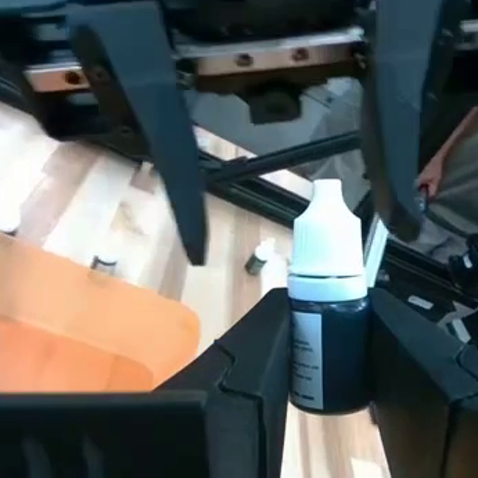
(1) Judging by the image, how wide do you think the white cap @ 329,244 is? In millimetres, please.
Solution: 14 millimetres
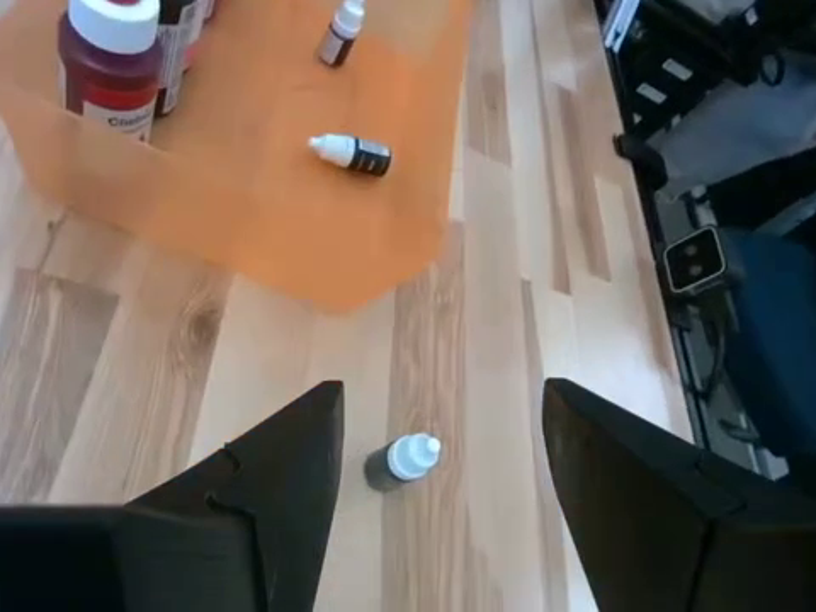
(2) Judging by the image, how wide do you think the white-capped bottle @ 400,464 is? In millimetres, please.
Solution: 17 millimetres
